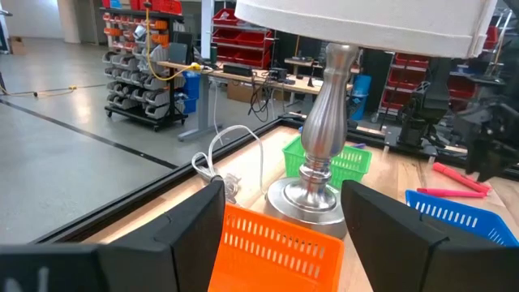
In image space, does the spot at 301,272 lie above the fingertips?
No.

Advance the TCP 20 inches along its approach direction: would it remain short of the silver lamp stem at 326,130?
No.

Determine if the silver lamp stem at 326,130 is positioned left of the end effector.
No.

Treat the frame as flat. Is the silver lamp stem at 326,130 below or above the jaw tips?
Above.

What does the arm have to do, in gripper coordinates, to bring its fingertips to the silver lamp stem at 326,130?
Right 2.8 inches / down 1.4 inches / forward 8.7 inches.

